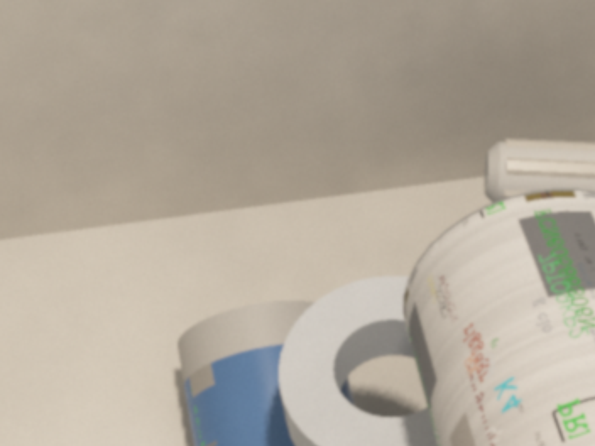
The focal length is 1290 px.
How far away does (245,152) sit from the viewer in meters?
0.453

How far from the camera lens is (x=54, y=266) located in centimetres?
47.4

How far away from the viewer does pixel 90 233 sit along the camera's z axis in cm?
48.1

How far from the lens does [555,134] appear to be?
0.489m

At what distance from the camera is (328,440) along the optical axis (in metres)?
0.344

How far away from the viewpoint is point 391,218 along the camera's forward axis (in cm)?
49.9

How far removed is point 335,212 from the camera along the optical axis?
0.497 metres

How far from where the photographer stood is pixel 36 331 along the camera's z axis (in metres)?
0.462
